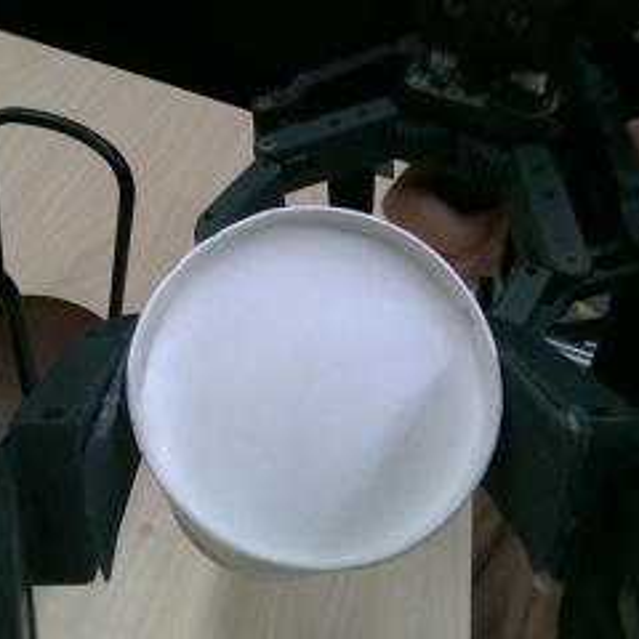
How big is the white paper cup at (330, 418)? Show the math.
Physical size ≈ 5.1 cm
Opposite edges: (235, 228), (398, 554)
Apparent size = √((398 − 235)² + (554 − 228)²) = 364 px
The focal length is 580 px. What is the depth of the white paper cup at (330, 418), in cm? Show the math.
Distance from the camera = focal length × physical size ÷ apparent size = 580 × 5.1 ÷ 364 = 8.1 cm
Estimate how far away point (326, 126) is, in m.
0.19
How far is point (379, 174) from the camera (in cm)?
49.5
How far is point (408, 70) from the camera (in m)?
0.19
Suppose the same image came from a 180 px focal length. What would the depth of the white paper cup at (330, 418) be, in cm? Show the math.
Distance from the camera = focal length × physical size ÷ apparent size = 180 × 5.1 ÷ 364 = 2.5 cm
